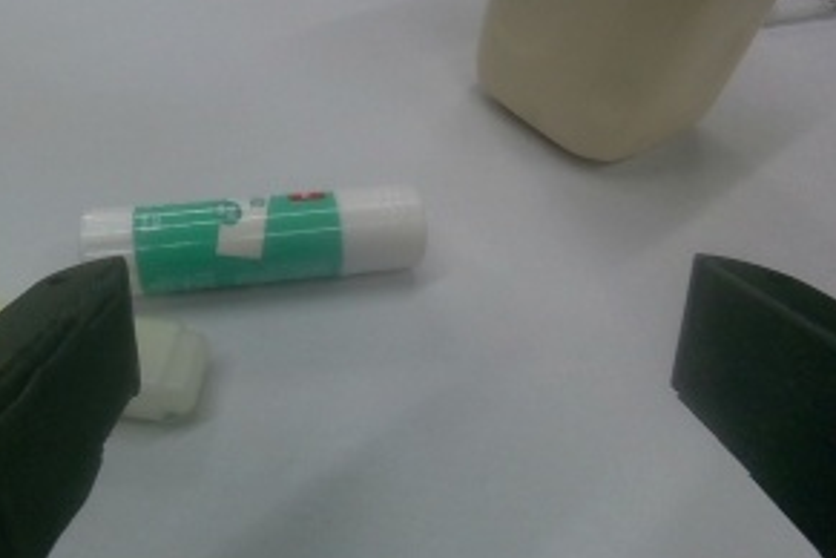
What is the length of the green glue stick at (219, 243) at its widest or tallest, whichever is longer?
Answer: around 9.5 centimeters
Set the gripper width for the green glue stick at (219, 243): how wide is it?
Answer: Around 2.4 centimeters, I'd say.
